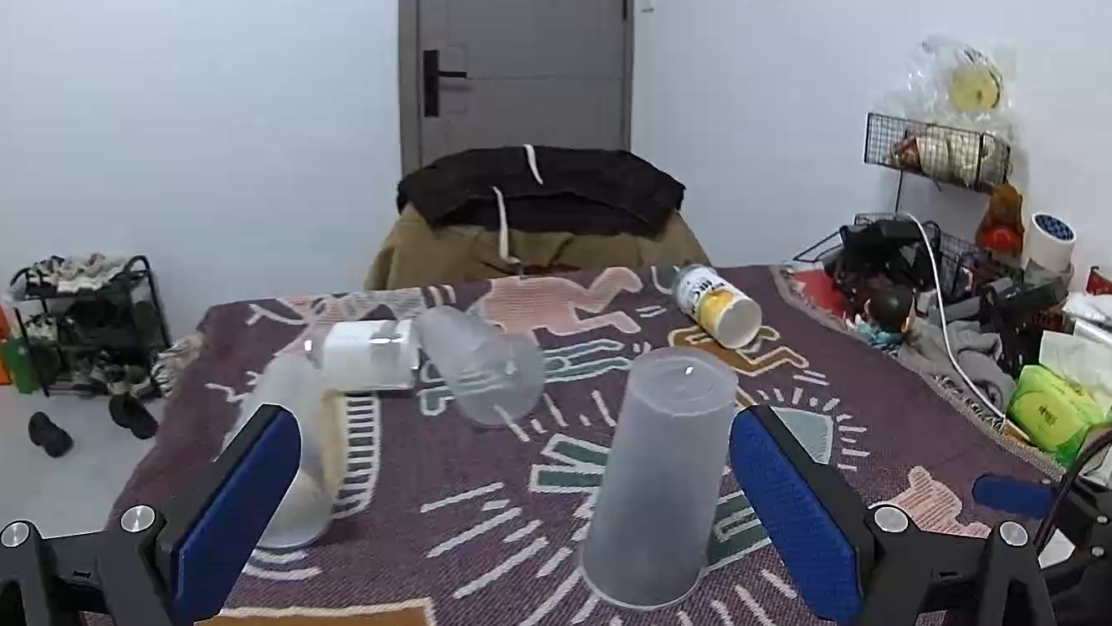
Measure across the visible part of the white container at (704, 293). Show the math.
True size ≈ 6.0 cm
Edge pixels: (700, 325), (733, 284)
Apparent size = √((733 - 700)² + (325 - 284)²) = 53 px
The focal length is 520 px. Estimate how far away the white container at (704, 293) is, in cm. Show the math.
Distance from the camera = focal length · true size / apparent size = 520 · 6.0 / 53 = 58.9 cm
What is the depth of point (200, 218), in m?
1.618
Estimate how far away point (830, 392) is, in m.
0.450
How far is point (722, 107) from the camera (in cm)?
139.0
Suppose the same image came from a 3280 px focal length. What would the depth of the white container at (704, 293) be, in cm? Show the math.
Distance from the camera = focal length · true size / apparent size = 3280 · 6.0 / 53 = 371.3 cm
